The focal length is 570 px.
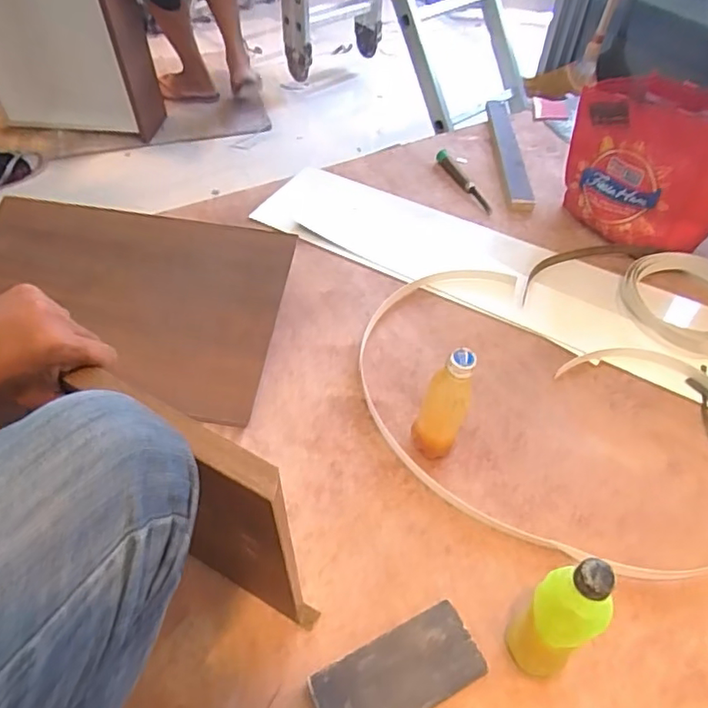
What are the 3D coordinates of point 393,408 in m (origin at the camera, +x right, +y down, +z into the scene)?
(0.057, 0.078, 0.812)

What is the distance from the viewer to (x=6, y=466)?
0.965 feet

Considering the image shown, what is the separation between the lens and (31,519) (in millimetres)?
283

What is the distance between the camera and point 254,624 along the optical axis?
62.3 centimetres

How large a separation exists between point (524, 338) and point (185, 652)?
63.2cm

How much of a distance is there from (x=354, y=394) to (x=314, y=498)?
169 millimetres

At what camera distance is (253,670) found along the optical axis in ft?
1.947

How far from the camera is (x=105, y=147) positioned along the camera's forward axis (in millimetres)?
1795

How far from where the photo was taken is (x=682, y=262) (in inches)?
38.06

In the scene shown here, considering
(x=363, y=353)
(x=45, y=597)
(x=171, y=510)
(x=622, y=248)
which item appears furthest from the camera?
(x=622, y=248)

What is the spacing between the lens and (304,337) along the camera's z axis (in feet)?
2.948

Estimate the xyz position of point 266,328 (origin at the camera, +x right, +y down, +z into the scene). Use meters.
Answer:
(-0.124, -0.037, 0.807)

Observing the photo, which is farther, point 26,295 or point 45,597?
point 26,295

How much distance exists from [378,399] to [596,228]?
549 mm

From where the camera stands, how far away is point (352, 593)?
2.140ft

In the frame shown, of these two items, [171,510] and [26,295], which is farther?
[26,295]

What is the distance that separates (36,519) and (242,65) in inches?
69.90

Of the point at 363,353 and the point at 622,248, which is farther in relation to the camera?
the point at 622,248

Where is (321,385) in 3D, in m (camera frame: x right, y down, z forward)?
(-0.048, 0.047, 0.833)

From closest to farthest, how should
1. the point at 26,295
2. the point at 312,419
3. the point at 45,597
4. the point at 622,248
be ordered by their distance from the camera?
the point at 45,597
the point at 26,295
the point at 312,419
the point at 622,248

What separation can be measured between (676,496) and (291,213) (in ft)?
2.519

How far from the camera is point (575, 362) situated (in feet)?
2.795

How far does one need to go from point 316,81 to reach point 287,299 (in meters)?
1.410
